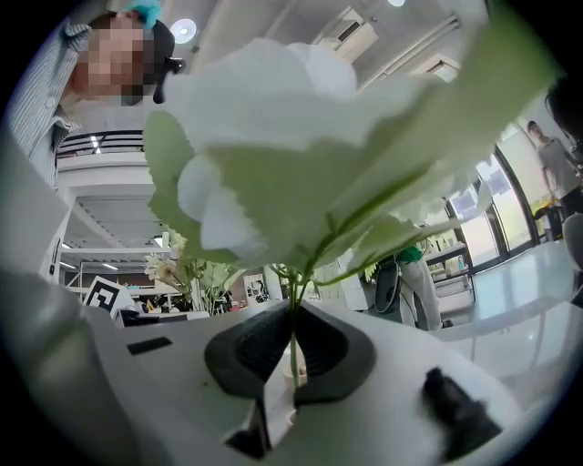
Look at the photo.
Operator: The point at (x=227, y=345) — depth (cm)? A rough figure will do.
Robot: 5 centimeters
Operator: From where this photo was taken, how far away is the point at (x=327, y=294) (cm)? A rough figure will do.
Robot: 357 centimeters
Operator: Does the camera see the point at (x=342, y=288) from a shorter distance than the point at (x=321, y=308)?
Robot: nope
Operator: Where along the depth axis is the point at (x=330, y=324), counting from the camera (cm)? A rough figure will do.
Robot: 6 centimeters
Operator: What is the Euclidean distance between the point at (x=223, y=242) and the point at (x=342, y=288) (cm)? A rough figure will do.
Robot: 355 centimeters
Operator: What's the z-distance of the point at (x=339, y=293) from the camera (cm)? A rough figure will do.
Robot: 319 centimeters
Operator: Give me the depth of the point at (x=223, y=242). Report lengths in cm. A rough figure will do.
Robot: 7 centimeters
